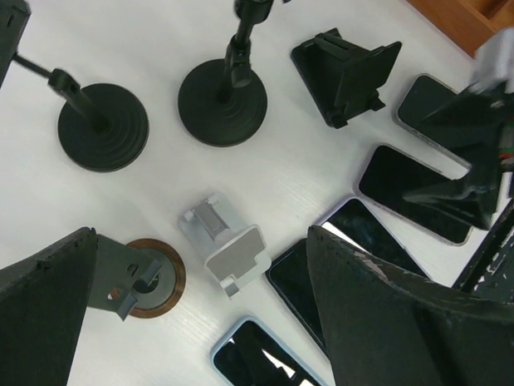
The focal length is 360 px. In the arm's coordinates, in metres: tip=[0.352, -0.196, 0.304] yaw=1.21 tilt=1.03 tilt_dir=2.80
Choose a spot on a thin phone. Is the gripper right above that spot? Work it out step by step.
Thin phone: pixel (352, 223)
Spot straight below the gripper: (207, 237)
Offset right in the picture ≈ 0.176 m
Offset up in the picture ≈ 0.016 m
Picture right, in the arm's axes = (cos(yaw), sin(yaw)) = (cos(1.21), sin(1.21)) = (0.353, 0.936)
Picture up, in the arm's axes = (-sin(yaw), cos(yaw)) = (-0.936, 0.353)
Move = offset right × picture right + offset up × picture up = 0.176 × (0.353, 0.936) + 0.016 × (-0.936, 0.353) = (0.047, 0.170) m
Target = tip + move = (0.352, -0.196) + (0.047, 0.170) = (0.399, -0.026) m
Distance to move = √(0.047² + 0.170²) = 0.176 m
Lined up (within 0.02 m)? 0.176 ≥ 0.02, so no
